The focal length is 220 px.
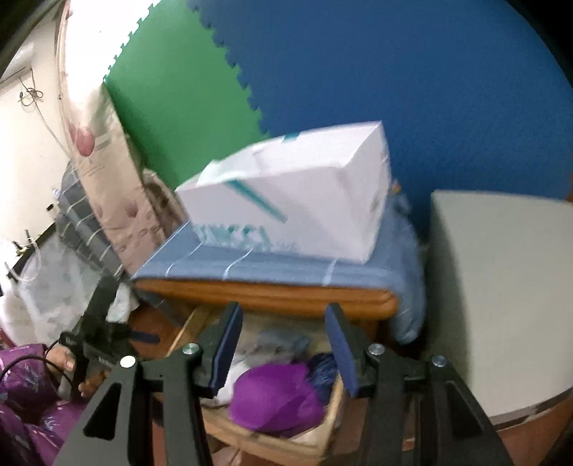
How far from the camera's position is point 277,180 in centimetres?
21.4

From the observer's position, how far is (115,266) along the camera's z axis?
34.37 inches

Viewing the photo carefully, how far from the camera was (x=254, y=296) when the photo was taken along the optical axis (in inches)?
10.26

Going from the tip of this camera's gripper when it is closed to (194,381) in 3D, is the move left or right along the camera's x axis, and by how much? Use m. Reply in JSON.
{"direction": "left", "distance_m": 0.032}

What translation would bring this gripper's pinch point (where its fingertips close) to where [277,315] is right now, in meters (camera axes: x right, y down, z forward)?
(-0.011, 0.117, 0.358)

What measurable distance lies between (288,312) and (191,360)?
0.608 ft

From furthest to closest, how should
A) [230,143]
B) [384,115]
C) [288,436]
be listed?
[230,143] → [384,115] → [288,436]

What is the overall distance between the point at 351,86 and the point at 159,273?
561 mm

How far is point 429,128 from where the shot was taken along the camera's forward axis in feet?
1.226

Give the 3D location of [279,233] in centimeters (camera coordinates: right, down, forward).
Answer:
(-0.3, -1.7, 26.6)

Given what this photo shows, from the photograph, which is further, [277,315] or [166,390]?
[277,315]

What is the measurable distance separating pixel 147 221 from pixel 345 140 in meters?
0.778

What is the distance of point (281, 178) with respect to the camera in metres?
0.210

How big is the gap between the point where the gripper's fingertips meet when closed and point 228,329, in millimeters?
44

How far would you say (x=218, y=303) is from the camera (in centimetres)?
29.4

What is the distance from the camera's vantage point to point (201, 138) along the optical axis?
65.6 centimetres

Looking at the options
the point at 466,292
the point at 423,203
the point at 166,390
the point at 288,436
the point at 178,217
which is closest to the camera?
the point at 166,390

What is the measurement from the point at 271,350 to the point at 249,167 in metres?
0.381

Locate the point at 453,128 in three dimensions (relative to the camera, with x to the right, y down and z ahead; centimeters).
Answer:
(40.1, -28.0, 34.0)

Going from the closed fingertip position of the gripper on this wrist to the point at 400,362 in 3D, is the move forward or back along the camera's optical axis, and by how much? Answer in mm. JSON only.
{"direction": "back", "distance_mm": 63}

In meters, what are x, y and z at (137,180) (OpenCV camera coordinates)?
(-0.576, -0.269, 0.712)

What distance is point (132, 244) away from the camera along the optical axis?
0.766 m

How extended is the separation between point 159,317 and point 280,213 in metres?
1.141

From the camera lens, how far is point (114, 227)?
0.712m

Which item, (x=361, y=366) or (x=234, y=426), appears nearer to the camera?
(x=361, y=366)

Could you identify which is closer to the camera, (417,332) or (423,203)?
(417,332)

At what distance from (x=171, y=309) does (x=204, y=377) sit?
1.617ft
